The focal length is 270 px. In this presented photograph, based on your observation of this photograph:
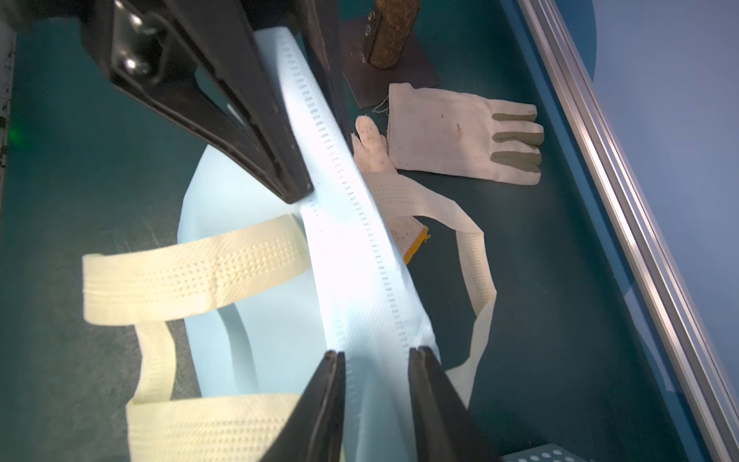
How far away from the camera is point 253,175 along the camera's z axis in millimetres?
108

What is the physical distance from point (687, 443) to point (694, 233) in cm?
25.8

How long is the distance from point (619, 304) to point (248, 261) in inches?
20.27

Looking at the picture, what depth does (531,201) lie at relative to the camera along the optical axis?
0.409m

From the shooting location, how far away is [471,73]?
1.447 feet

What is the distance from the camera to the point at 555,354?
1.192 ft

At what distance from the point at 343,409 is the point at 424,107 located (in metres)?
0.387

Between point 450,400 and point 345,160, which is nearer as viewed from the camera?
point 450,400

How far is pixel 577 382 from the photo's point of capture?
361 millimetres

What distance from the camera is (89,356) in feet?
0.891

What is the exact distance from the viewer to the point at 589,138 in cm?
38.4

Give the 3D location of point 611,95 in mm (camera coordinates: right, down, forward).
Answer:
(351, -184, 380)

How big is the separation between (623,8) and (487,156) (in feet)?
0.803

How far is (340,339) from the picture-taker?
0.320 ft

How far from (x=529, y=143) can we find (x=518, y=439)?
37.8 cm

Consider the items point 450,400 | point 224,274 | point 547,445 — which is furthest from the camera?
point 547,445

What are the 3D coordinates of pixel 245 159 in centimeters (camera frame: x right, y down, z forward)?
(-4.8, -2.6, 10.5)

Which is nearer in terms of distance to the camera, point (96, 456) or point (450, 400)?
point (450, 400)

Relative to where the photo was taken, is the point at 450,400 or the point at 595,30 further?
the point at 595,30

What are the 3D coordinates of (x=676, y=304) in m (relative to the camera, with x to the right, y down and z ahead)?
(0.382, 0.085, 0.341)

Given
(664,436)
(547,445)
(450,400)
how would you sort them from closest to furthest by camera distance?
(450,400) < (547,445) < (664,436)

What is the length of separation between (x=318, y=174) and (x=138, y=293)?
6.7 centimetres

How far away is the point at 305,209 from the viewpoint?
0.332ft
